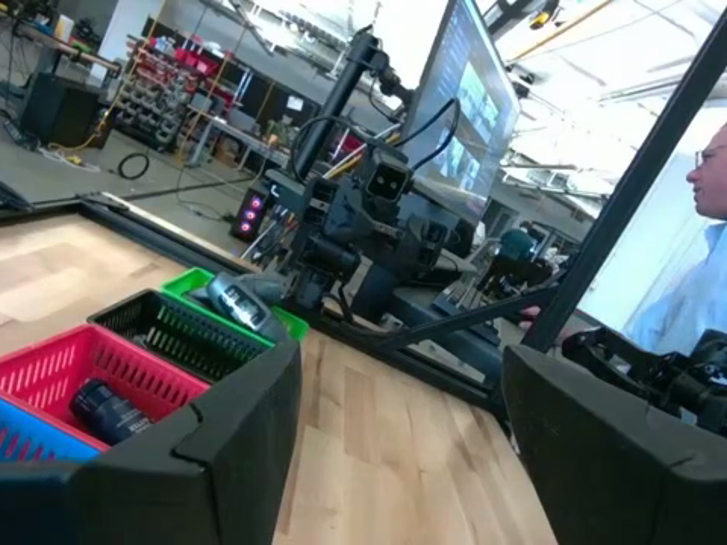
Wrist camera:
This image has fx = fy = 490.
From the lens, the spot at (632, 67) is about 12.2 feet away.
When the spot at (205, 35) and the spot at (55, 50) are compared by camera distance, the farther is the spot at (205, 35).
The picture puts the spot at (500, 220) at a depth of 12.8 feet.
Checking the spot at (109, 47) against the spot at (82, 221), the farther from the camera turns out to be the spot at (109, 47).
